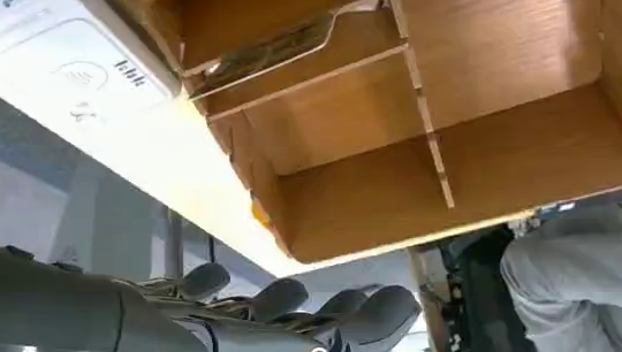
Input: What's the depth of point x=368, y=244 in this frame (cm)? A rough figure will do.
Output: around 29 centimeters
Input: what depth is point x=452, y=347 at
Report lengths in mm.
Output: around 2038 millimeters
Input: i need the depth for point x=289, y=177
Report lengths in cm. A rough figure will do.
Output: around 32 centimeters
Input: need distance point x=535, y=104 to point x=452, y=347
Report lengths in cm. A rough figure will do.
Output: around 194 centimeters
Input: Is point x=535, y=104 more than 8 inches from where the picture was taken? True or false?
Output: true
